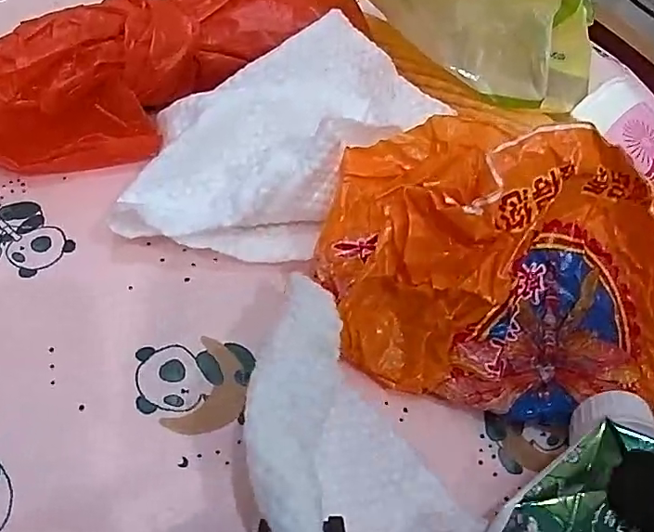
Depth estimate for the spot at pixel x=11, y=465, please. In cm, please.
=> 12.0 cm
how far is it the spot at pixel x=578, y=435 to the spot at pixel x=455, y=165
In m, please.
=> 0.083 m
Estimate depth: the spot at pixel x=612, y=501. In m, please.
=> 0.120 m
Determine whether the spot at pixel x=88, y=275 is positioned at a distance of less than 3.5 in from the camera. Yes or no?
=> no
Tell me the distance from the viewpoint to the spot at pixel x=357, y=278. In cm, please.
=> 15.1 cm
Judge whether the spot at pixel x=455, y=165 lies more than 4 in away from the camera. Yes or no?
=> yes
